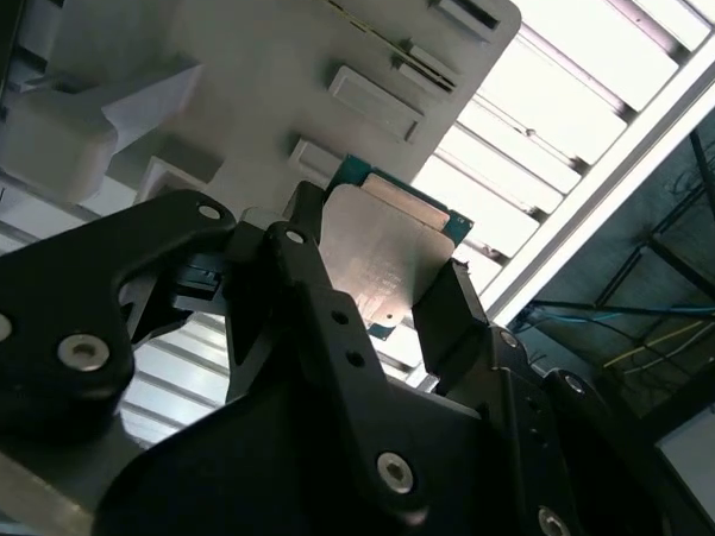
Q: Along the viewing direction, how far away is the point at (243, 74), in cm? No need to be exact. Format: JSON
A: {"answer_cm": 26}
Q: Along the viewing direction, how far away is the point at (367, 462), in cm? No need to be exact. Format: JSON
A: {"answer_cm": 6}
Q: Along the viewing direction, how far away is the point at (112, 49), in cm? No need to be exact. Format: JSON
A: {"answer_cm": 26}
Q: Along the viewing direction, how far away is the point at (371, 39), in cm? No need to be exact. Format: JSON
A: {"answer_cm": 26}
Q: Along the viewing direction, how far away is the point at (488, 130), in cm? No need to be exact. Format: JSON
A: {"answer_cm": 29}
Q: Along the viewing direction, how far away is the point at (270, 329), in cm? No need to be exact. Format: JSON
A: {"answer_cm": 9}
